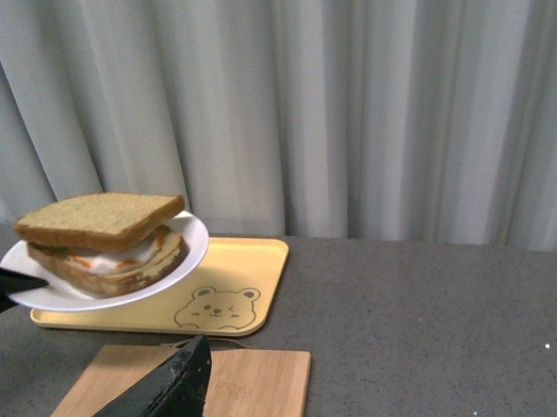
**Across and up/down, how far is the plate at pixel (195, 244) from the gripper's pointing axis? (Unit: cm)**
17 left, then 16 down

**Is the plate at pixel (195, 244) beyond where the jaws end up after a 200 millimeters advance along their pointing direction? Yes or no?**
yes

